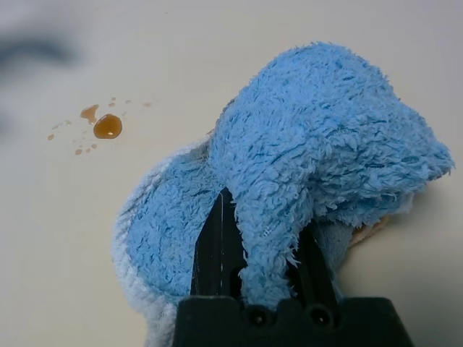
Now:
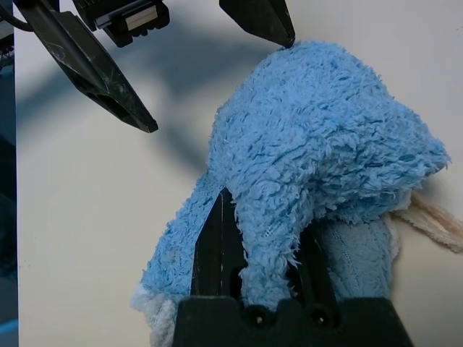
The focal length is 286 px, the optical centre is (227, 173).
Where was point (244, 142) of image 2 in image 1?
moved
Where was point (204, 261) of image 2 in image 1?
on the gripper
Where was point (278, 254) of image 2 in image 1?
moved
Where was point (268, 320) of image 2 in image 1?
on the gripper
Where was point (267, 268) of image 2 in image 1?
moved
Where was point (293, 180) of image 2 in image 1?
moved
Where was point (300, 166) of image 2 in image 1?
moved
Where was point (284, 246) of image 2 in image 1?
moved
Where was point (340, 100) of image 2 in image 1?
moved
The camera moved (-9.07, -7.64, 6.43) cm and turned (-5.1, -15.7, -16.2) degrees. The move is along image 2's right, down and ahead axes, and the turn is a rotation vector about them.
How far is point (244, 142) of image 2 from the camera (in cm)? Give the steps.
In image 1: it moved, so can't triangulate
Depth ≈ 9.7 cm
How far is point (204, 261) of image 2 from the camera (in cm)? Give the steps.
In image 1: it moves with the camera, so can't triangulate
Depth ≈ 8.4 cm
